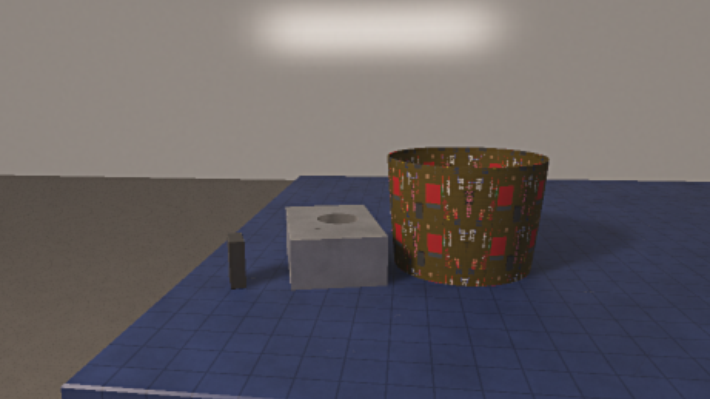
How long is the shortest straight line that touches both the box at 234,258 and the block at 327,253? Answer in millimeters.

45

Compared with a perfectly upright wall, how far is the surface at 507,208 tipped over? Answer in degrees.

5

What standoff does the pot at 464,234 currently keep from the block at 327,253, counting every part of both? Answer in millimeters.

18

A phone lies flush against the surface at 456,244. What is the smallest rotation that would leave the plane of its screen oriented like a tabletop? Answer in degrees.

85

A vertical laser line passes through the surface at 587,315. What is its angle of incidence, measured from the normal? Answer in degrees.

0

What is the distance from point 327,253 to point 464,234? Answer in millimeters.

138

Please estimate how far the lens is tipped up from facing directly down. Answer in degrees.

78

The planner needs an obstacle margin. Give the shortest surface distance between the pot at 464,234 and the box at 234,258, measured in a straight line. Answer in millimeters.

166

